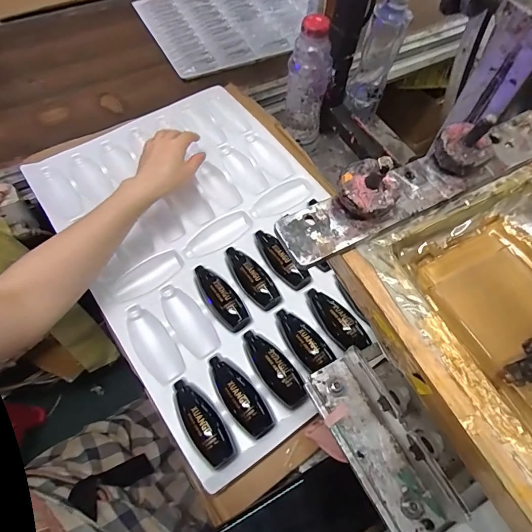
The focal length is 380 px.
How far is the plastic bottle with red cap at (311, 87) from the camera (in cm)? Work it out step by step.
Edge pixels: (313, 13), (304, 145)
True span ≈ 20.9 cm
Apparent span = √((313 - 304)² + (145 - 13)²) = 132 px
Distance from the camera = focal length × true span / apparent span = 380 × 20.9 / 132 = 60.2 cm
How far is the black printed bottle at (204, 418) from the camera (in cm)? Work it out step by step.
Edge pixels: (176, 382), (227, 463)
True span ≈ 10.6 cm
Apparent span = √((227 - 176)² + (463 - 382)²) = 96 px
Distance from the camera = focal length × true span / apparent span = 380 × 10.6 / 96 = 42.0 cm
